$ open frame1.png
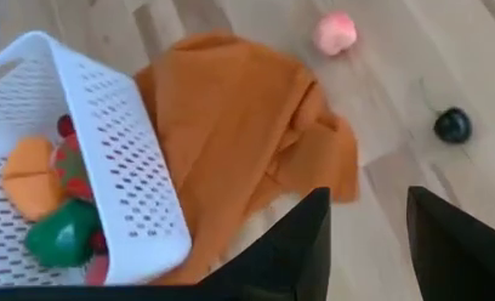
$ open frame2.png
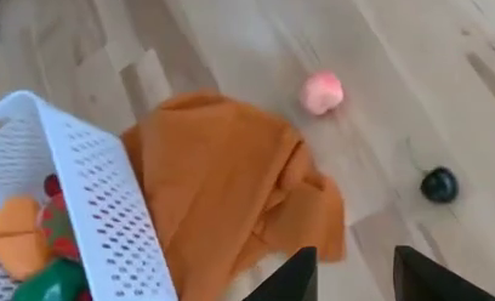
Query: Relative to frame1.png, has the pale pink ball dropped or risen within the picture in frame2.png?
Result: dropped
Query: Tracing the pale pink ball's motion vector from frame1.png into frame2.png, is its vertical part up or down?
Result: down
